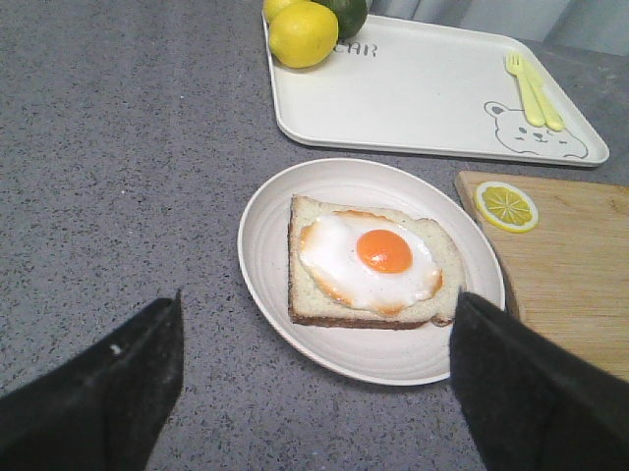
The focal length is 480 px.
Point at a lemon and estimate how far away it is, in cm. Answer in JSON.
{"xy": [503, 203], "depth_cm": 43.5}
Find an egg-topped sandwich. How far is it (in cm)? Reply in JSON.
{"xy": [370, 267], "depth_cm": 34.2}
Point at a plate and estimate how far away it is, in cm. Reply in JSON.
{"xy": [414, 87], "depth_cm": 56.5}
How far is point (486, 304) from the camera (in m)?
0.098
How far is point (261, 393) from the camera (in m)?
0.291
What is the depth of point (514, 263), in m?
0.391
